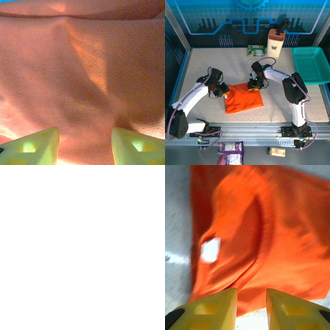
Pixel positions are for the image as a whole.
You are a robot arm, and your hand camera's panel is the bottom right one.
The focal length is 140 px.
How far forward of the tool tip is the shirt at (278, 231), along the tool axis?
8.3 centimetres
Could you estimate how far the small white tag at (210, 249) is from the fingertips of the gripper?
6.8 centimetres
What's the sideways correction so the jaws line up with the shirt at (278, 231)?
Right by 3.0 centimetres
